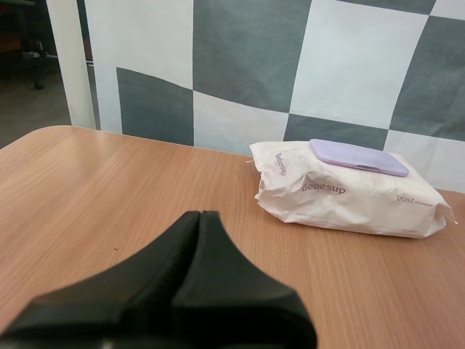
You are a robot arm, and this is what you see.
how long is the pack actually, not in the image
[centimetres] Approximately 20.0 centimeters.
